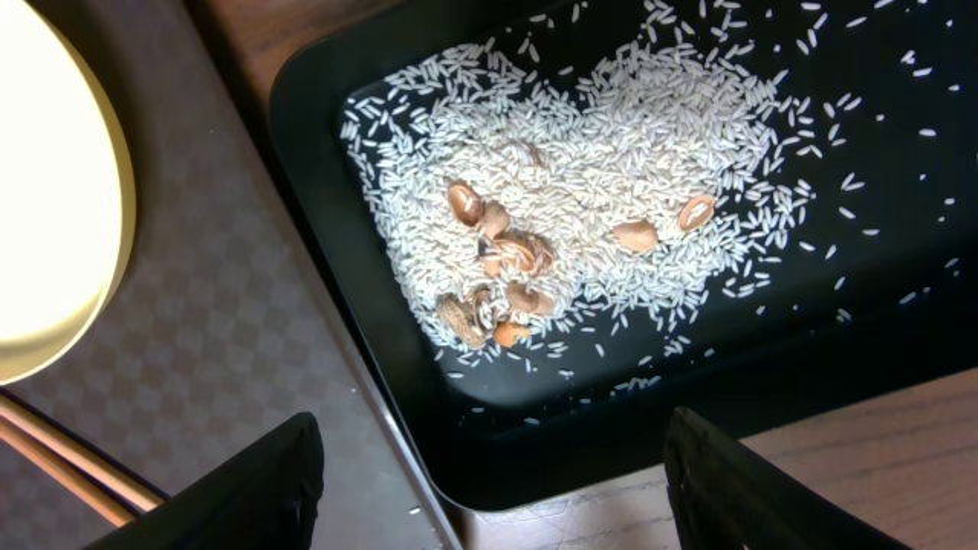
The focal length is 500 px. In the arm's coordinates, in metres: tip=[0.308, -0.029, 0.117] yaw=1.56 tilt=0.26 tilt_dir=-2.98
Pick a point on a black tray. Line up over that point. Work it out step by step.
Black tray: pixel (799, 364)
Spot straight below the gripper: (498, 304)
Gap right in the image ≈ 0.128 m
Gap up in the image ≈ -0.023 m
Image right, in the arm's axes = (cos(yaw), sin(yaw)) = (cos(1.56), sin(1.56)) = (0.011, 1.000)
Image up, in the arm's axes = (-sin(yaw), cos(yaw)) = (-1.000, 0.011)
Move = gap right × image right + gap up × image up = 0.128 × (0.011, 1.000) + (-0.023) × (-1.000, 0.011) = (0.024, 0.128) m
Target = tip + move = (0.308, -0.029) + (0.024, 0.128) = (0.332, 0.099) m
Distance to move = √(0.024² + 0.128²) = 0.130 m
Lined up to begin with (within 0.02 m)? 0.130 ≥ 0.02, so no
